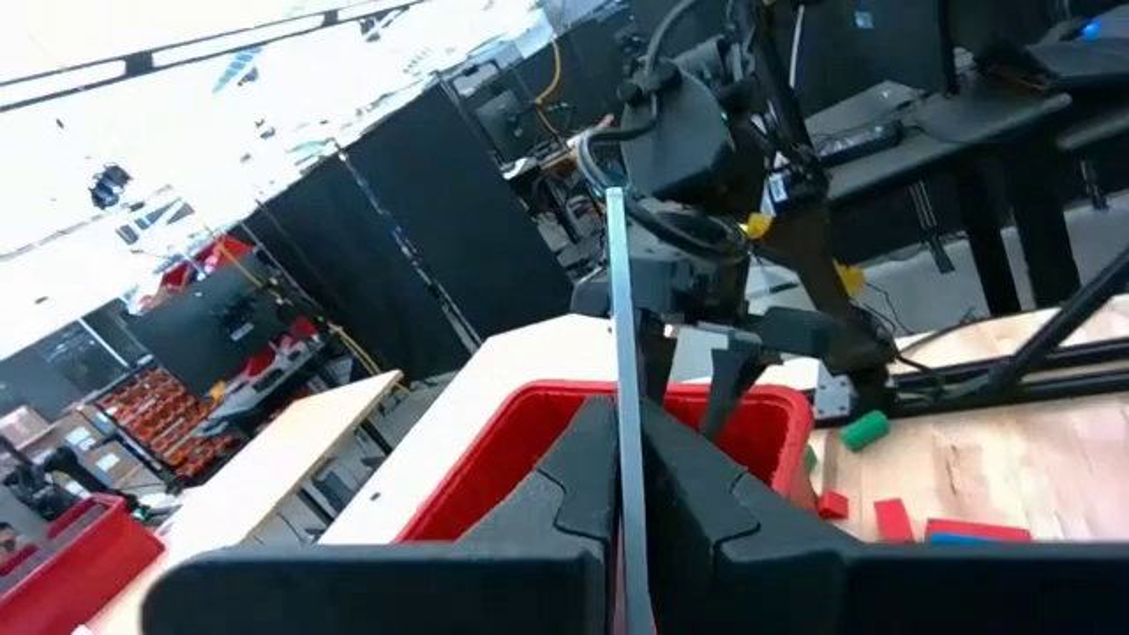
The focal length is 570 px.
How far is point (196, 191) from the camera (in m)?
4.318
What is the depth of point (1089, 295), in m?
0.606
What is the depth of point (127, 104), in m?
4.006
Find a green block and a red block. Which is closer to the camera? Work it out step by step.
Green block: at (868, 429), depth: about 77.0 cm
Red block: at (888, 517), depth: about 64.7 cm
Comparison: 64.7 < 77.0
Answer: red block
